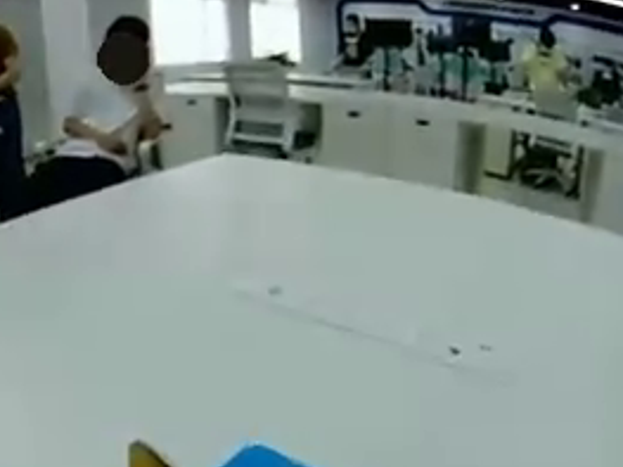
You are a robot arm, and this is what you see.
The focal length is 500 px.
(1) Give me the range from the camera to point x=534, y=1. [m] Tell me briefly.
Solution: It's 4.91 metres away.
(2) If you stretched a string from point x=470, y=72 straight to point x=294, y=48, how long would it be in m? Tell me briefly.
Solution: approx 2.25 metres
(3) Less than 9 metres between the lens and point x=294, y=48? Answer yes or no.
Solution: yes
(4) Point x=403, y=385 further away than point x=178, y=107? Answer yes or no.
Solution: no
